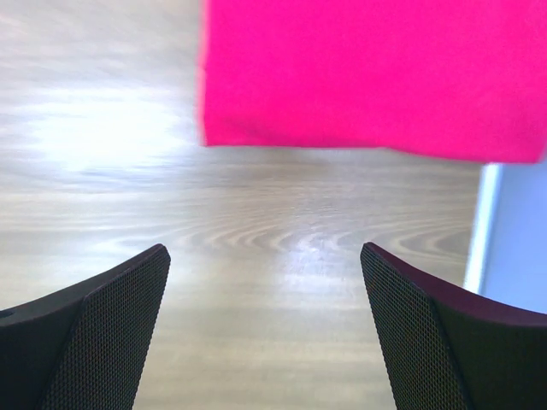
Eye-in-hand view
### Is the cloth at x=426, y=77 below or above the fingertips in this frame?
The cloth at x=426, y=77 appears above the fingertips in the frame.

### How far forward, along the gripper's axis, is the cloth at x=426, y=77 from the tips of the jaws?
144 millimetres ahead.

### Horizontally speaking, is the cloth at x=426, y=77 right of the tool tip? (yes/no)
yes

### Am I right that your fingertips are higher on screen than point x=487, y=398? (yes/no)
Yes.

